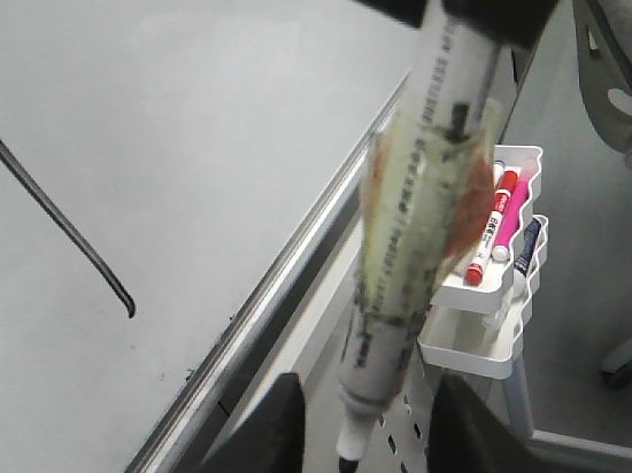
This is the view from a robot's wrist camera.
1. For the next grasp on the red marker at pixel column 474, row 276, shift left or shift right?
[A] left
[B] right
B
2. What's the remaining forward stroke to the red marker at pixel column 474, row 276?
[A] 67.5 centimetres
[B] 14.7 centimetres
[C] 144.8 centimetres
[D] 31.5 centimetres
D
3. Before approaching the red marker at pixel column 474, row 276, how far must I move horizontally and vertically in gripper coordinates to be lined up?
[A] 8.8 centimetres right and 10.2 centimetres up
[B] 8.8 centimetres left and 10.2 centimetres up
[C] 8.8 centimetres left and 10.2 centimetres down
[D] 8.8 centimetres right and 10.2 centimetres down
D
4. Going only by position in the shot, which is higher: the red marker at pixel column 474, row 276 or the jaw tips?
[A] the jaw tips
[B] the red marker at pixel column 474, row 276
B
